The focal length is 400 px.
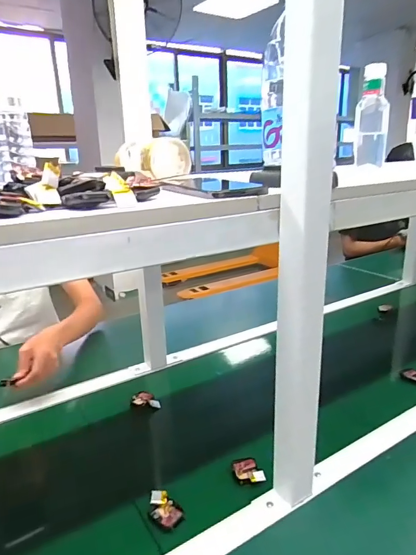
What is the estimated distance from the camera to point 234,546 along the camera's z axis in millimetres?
496

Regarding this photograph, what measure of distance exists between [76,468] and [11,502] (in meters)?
0.180

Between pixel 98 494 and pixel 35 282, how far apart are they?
105.1 centimetres

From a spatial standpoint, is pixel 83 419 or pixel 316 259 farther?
pixel 83 419

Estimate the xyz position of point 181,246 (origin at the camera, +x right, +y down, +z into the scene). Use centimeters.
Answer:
(-2.6, -3.1, 39.8)

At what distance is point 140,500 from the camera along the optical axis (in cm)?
56.6

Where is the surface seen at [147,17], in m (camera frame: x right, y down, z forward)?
(-0.349, -1.506, 2.352)

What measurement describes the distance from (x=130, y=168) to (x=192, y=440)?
2.160 ft

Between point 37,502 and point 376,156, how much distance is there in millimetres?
1237

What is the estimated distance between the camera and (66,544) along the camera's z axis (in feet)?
1.669

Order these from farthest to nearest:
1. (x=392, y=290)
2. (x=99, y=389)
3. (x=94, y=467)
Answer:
(x=392, y=290)
(x=94, y=467)
(x=99, y=389)

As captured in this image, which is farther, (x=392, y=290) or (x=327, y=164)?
(x=392, y=290)

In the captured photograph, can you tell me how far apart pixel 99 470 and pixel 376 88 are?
120.8cm

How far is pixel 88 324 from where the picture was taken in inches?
40.66

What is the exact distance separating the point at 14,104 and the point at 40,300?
25.15 inches

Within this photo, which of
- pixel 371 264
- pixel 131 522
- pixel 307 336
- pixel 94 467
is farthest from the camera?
pixel 371 264

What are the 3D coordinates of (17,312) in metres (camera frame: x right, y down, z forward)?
(-0.492, 0.091, 1.048)

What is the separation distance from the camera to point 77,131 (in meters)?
2.700

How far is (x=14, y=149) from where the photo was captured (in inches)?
21.83

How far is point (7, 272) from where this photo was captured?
33.5 cm

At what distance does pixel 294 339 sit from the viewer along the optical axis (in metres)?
0.477

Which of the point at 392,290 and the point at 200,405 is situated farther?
the point at 392,290

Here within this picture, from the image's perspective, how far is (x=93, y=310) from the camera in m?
1.055
